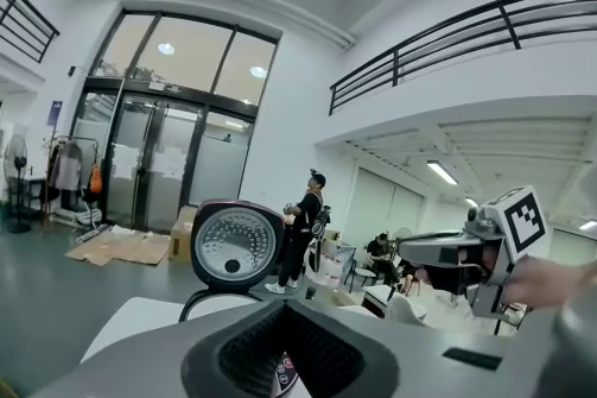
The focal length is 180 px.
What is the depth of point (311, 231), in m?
2.031
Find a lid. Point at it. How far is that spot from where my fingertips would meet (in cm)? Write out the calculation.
Where the fingertips would meet: at (295, 294), depth ≈ 11.0 cm
Lid: at (236, 244), depth ≈ 50.2 cm
Forward = object depth - fingertip depth = 50.2 - 11.0 = 39.2 cm
Right of the fingertips ≈ -14.3 cm
Down from the fingertips ≈ 3.9 cm
Distance = sqrt(forward^2 + right^2 + down^2) = sqrt(39.2^2 + (-14.3)^2 + 3.9^2) = 41.9 cm
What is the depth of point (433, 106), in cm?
122.7
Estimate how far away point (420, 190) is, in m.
4.810
